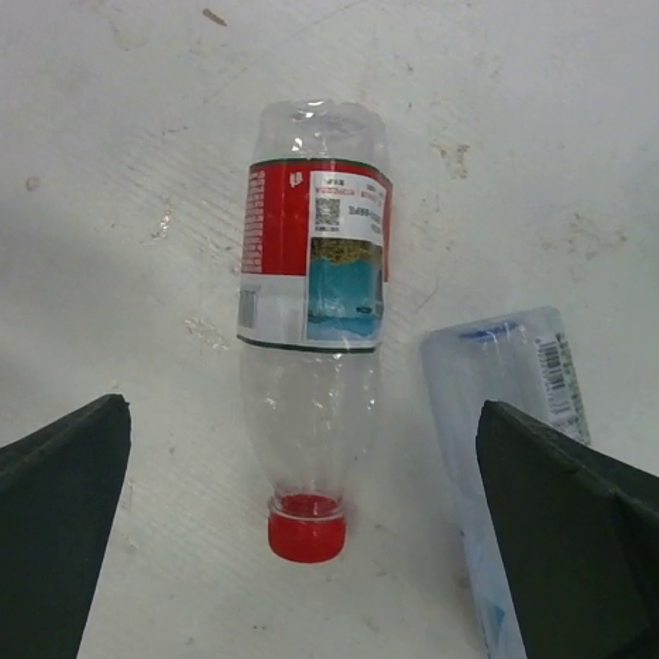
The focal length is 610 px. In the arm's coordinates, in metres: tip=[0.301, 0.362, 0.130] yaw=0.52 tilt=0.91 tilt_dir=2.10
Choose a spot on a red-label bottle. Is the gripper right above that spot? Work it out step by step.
Red-label bottle: at (312, 313)
Going straight down, the gripper lands at: (307, 386)
Error right in the image ≈ 0.003 m
Error up in the image ≈ 0.027 m
Image right, in the arm's axes = (cos(yaw), sin(yaw)) = (cos(0.52), sin(0.52)) = (0.868, 0.497)
Image up, in the arm's axes = (-sin(yaw), cos(yaw)) = (-0.497, 0.868)
Move = error right × image right + error up × image up = 0.003 × (0.868, 0.497) + 0.027 × (-0.497, 0.868) = (-0.011, 0.025) m
New position = tip + move = (0.301, 0.362) + (-0.011, 0.025) = (0.290, 0.387) m
Distance to move = √((-0.011)² + 0.025²) = 0.027 m
Lined up (within 0.02 m)? 0.027 ≥ 0.02, so no
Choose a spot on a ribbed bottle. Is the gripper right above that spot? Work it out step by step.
Ribbed bottle: at (481, 370)
Going straight down, the gripper lands at: (307, 386)
Error right in the image ≈ 0.068 m
Error up in the image ≈ 0.008 m
Image right, in the arm's axes = (cos(yaw), sin(yaw)) = (cos(0.52), sin(0.52)) = (0.868, 0.497)
Image up, in the arm's axes = (-sin(yaw), cos(yaw)) = (-0.497, 0.868)
Move = error right × image right + error up × image up = 0.068 × (0.868, 0.497) + 0.008 × (-0.497, 0.868) = (0.055, 0.041) m
New position = tip + move = (0.301, 0.362) + (0.055, 0.041) = (0.356, 0.403) m
Distance to move = √(0.055² + 0.041²) = 0.069 m
Lined up (within 0.02 m)? 0.069 ≥ 0.02, so no
